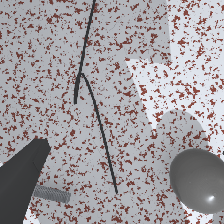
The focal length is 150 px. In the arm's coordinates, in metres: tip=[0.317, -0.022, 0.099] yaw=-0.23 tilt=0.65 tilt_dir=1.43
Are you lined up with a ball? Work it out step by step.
Ball: at (202, 181)
Going straight down, the gripper lands at: (134, 125)
Offset right in the image: about 0.055 m
Offset up in the image: about -0.037 m
Image right, in the arm's axes = (cos(yaw), sin(yaw)) = (cos(-0.23), sin(-0.23)) = (0.974, -0.228)
Image up, in the arm's axes = (-sin(yaw), cos(yaw)) = (0.228, 0.974)
Move = offset right * image right + offset up * image up = 0.055 * (0.974, -0.228) + (-0.037) * (0.228, 0.974) = (0.045, -0.049) m
Goal = tip + move = (0.317, -0.022) + (0.045, -0.049) = (0.362, -0.071) m
Distance to move = sqrt(0.045^2 + (-0.049)^2) = 0.067 m
Lined up (within 0.02 m)? 0.067 >= 0.02, so no
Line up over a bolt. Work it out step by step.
Bolt: at (52, 194)
Going straight down, the gripper lands at: (134, 125)
Offset right in the image: about -0.093 m
Offset up in the image: about -0.079 m
Image right, in the arm's axes = (cos(yaw), sin(yaw)) = (cos(-0.23), sin(-0.23)) = (0.974, -0.228)
Image up, in the arm's axes = (-sin(yaw), cos(yaw)) = (0.228, 0.974)
Move = offset right * image right + offset up * image up = -0.093 * (0.974, -0.228) + (-0.079) * (0.228, 0.974) = (-0.109, -0.056) m
Goal = tip + move = (0.317, -0.022) + (-0.109, -0.056) = (0.208, -0.078) m
Distance to move = sqrt((-0.109)^2 + (-0.056)^2) = 0.123 m
Lined up to begin with (within 0.02 m)? 0.123 >= 0.02, so no
